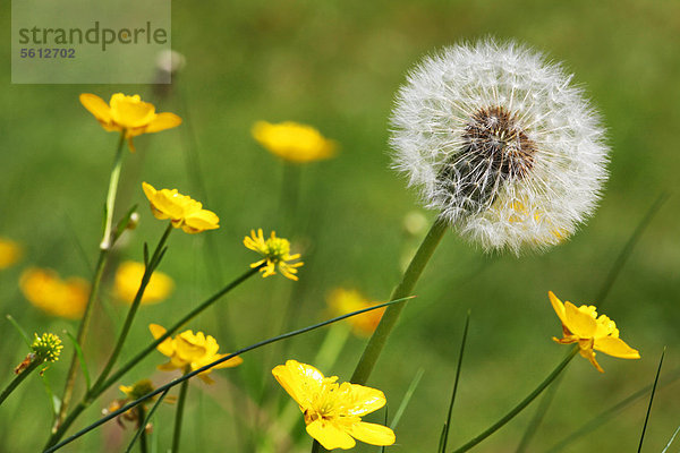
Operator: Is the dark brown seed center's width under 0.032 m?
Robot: Yes
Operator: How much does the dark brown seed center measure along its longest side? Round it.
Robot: Approximately 0.02 m
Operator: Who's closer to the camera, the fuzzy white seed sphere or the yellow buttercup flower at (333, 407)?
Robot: The yellow buttercup flower
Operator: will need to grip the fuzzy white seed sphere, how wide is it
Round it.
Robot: Approximately 0.05 m
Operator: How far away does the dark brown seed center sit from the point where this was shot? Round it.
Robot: Approximately 0.23 m
